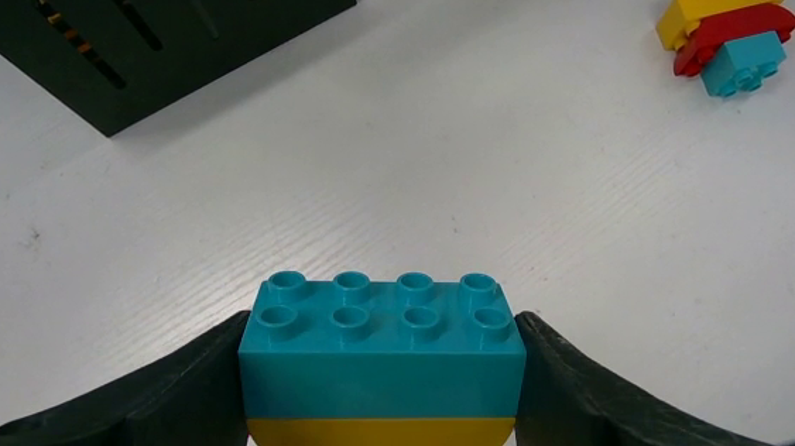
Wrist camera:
**Question:** If a sonar at the camera pinged, whose echo would come back last, the red lego at x=746, y=21 or the teal brick at x=350, y=346?
[a] the teal brick
[b] the red lego
**Answer:** b

**Question:** If you swept your gaze across the photo from one side edge to the other, which edge, left or right, should you start from to reach the red lego at x=746, y=21 as late as possible?
[a] left
[b] right
**Answer:** a

**Question:** Would the red lego at x=746, y=21 have to shift left in the image to move horizontally toward the teal brick at x=350, y=346?
[a] yes
[b] no
**Answer:** a

